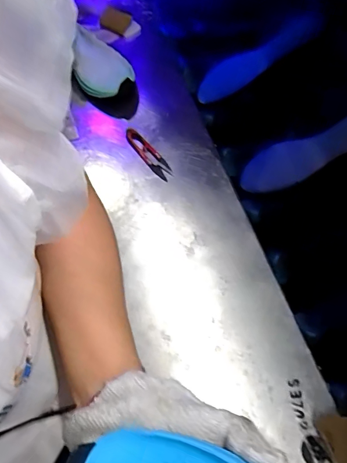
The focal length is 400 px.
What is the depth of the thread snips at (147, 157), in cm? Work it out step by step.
Opposite edges: (128, 128), (171, 175)
Actual span ~ 9.6 cm
Apparent span = sqrt((171 - 128)**2 + (175 - 128)**2) = 64 px
Distance from the camera = focal length * actual span / apparent span = 400 * 9.6 / 64 = 60.0 cm
